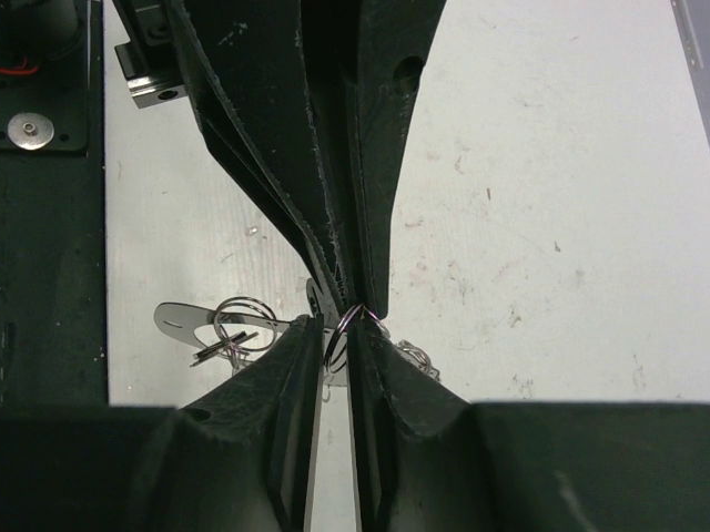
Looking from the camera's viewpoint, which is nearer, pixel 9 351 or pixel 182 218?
pixel 9 351

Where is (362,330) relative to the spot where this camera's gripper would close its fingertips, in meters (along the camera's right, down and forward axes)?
(0.008, -0.001, -0.019)

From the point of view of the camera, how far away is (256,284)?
382mm

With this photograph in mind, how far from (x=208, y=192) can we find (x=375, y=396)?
33.1cm

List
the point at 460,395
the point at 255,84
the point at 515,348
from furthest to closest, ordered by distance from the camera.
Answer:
the point at 515,348, the point at 460,395, the point at 255,84

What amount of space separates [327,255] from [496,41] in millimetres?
499

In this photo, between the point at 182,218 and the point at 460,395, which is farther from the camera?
the point at 460,395

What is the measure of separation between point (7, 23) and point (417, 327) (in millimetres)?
378

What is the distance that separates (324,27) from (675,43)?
0.75m

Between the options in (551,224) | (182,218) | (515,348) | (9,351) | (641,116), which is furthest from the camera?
(641,116)

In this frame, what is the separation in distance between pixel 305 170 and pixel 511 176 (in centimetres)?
43.0

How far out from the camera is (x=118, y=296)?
0.34m

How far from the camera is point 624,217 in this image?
543mm

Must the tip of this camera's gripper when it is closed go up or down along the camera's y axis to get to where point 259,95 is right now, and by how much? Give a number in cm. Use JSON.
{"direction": "up", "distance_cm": 5.1}

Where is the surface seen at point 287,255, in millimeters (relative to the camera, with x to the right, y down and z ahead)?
(-55, -9, 395)

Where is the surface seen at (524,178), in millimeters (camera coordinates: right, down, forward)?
(176, -90, 503)

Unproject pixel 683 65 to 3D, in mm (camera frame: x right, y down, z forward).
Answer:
(440, -268, 646)

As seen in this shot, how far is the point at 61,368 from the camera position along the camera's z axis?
0.32 metres

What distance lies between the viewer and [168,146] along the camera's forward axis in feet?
1.25

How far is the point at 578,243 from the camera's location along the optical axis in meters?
0.51

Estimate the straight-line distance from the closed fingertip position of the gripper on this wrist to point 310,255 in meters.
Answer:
0.02

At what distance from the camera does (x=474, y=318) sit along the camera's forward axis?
445 millimetres

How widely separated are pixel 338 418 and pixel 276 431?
1.079 ft

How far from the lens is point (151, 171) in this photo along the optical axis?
0.37 metres

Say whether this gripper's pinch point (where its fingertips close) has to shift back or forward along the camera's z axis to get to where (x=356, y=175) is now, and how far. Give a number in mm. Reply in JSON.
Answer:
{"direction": "back", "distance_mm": 31}

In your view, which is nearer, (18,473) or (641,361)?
(18,473)

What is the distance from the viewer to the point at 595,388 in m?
0.48
